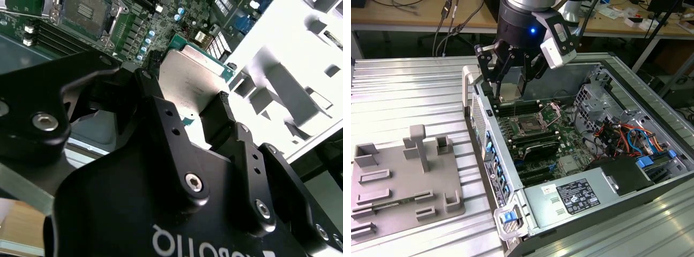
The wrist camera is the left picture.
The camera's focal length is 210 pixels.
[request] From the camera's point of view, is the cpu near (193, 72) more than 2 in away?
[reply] yes
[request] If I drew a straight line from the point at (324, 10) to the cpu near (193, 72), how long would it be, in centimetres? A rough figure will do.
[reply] 24 cm
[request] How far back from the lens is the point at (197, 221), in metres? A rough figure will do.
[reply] 0.07 m
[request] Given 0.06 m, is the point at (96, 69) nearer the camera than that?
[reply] no
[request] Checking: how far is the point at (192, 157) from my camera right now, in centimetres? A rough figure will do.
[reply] 8 cm
